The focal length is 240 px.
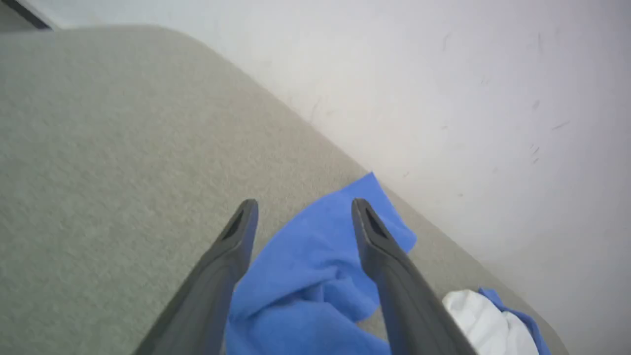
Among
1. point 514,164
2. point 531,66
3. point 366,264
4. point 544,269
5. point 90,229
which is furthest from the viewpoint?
point 544,269

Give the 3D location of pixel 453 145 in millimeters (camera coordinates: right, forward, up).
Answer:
(293, 508, 58)

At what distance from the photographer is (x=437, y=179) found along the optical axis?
555 millimetres

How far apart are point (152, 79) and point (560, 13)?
23.64 inches

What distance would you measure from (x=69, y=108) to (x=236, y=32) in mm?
417

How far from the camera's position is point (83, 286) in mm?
139

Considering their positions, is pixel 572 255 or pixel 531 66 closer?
pixel 531 66

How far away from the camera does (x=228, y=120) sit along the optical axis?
303 millimetres

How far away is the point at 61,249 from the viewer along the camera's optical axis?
0.468 feet

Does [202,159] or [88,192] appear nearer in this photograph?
[88,192]

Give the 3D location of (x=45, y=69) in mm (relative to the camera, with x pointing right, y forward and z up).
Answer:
(-254, 218, 100)

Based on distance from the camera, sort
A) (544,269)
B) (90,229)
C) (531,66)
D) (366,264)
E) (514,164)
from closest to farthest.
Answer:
(366,264)
(90,229)
(531,66)
(514,164)
(544,269)

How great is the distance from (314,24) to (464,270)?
519 millimetres

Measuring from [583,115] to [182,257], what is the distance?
64.4 centimetres

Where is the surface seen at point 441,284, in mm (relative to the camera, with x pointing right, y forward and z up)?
(169, 319, -146)

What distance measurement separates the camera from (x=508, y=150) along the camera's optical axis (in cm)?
47.9

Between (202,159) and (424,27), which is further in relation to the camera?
(424,27)

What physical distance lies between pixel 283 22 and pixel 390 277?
0.544 metres

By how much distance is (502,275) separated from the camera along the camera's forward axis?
2.061 feet

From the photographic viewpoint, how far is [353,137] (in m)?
0.569

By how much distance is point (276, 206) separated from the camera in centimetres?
24.8

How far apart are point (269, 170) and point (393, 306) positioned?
0.746 ft

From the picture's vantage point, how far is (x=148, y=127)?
0.231 m
